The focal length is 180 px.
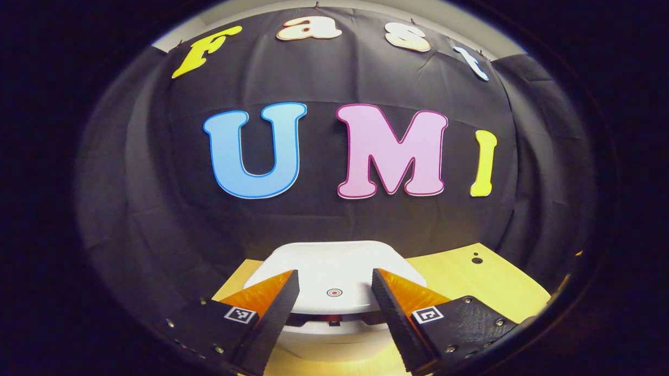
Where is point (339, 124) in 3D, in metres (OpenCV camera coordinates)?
(0.014, -0.207, 0.471)

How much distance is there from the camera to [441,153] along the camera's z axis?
1.590 ft

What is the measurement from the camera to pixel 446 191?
520 millimetres

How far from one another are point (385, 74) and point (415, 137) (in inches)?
10.03

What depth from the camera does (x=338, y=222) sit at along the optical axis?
544mm

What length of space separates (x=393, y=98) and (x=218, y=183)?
63.7 cm

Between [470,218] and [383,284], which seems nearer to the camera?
[383,284]

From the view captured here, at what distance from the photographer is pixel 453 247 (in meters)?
0.604

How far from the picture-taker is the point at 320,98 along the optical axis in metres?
0.449

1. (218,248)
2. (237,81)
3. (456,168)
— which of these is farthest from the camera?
(218,248)

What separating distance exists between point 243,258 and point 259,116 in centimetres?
60.7

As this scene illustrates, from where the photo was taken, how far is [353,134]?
47.1 cm

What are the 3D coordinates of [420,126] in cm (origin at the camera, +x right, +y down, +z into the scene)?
(26.5, -22.0, 46.2)

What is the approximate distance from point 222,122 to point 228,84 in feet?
0.529

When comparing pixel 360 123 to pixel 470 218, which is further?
pixel 470 218

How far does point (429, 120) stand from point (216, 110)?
685 millimetres

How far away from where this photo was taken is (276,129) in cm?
45.5

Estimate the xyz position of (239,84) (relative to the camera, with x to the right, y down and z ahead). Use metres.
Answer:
(-0.308, -0.387, 0.407)

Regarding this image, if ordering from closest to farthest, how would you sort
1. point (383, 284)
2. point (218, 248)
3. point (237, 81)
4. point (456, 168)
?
point (383, 284) < point (237, 81) < point (456, 168) < point (218, 248)

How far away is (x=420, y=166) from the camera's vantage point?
49.2 cm

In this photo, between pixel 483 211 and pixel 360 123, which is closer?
pixel 360 123

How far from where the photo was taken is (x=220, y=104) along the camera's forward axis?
0.416 m

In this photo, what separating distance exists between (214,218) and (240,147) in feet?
1.059
